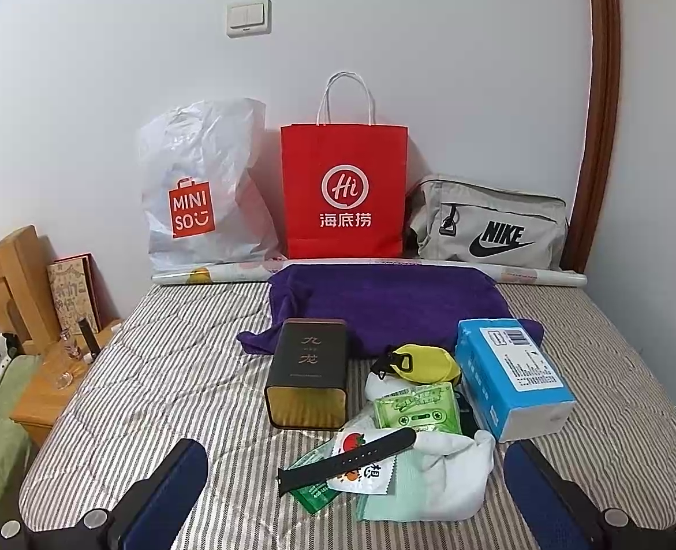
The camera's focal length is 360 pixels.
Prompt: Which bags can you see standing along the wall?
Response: A white Miniso bag, a red paper bag and a grey Nike bag.

Prompt: the white Miniso bag located at <201, 194> or the striped mattress located at <149, 402> nearer to camera
Response: The striped mattress.

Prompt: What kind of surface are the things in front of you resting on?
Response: They are resting on a bed-like surface covered in striped fabric.

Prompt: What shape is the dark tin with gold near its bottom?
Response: It is a rectangular box shape with rounded corners.

